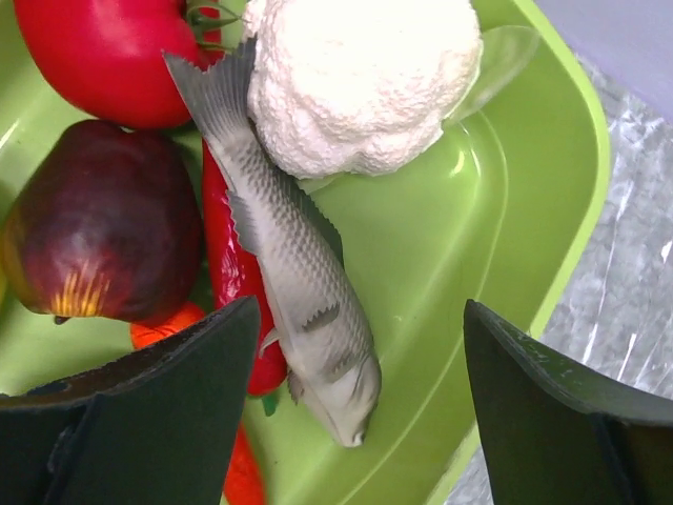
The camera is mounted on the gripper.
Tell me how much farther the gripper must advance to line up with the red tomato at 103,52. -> Close to 75 millimeters.
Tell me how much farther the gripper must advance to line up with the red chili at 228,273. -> Close to 42 millimeters.
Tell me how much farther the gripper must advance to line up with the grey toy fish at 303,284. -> Close to 33 millimeters.
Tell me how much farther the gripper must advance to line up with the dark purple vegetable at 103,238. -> Close to 27 millimeters.
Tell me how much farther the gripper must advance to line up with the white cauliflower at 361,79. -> Close to 90 millimeters.
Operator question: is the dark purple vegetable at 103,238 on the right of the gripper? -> no
